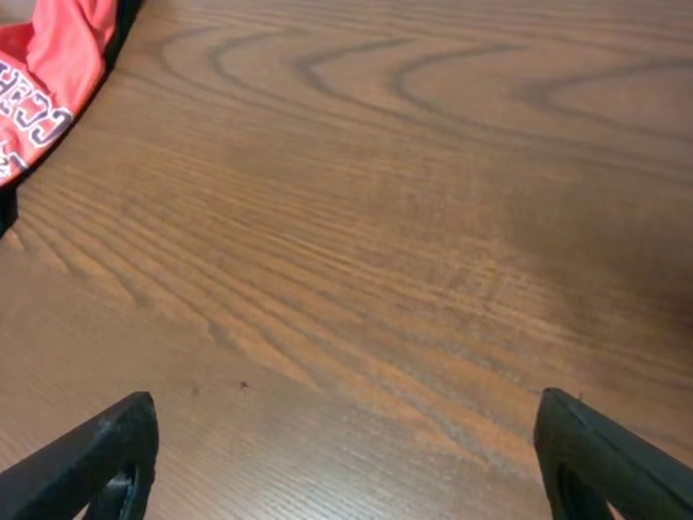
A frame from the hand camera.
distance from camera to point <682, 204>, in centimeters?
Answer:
Roughly 27.4 cm from the viewpoint.
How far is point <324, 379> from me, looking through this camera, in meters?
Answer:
Its depth is about 0.303 m.
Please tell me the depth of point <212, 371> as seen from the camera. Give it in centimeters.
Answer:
Approximately 33.1 cm.
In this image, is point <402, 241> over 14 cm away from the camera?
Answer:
yes
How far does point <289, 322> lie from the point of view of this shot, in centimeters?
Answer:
It's about 32.7 cm away.
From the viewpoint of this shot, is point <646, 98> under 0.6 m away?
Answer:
yes
